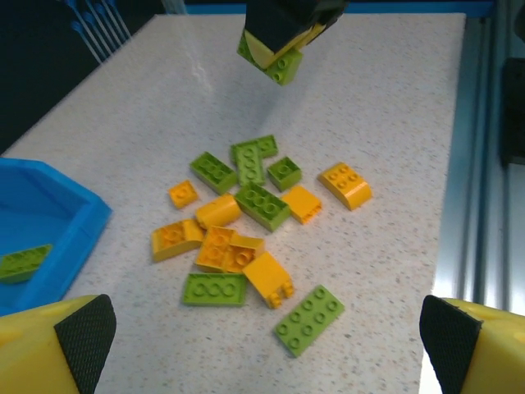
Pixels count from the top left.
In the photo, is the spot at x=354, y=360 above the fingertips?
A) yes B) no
B) no
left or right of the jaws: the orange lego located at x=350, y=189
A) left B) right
B) right
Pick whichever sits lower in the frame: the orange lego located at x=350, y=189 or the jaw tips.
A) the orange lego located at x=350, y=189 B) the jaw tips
B) the jaw tips
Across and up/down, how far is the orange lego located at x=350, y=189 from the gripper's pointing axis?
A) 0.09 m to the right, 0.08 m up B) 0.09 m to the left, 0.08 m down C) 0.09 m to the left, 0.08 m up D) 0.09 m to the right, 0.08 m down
D) 0.09 m to the right, 0.08 m down
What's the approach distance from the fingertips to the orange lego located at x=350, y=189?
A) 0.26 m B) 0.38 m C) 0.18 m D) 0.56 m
A) 0.26 m
